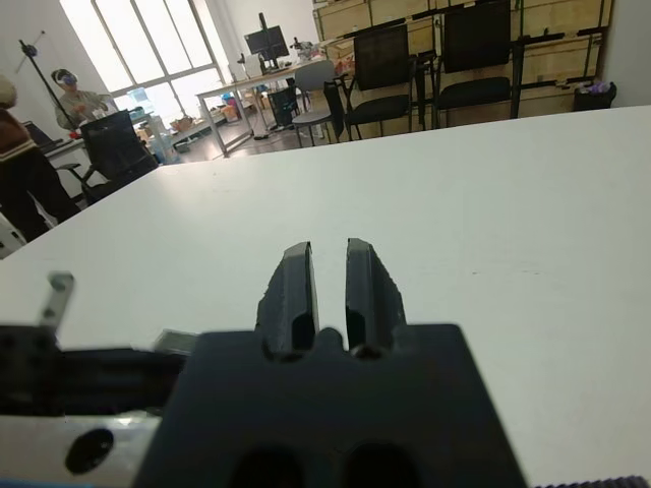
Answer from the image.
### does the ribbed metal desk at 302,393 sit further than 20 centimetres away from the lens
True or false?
I can't answer that: there isn't a ribbed metal desk in the photo.

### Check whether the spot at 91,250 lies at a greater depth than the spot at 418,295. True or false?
true

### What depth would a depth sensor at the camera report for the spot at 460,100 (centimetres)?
Roughly 214 centimetres.

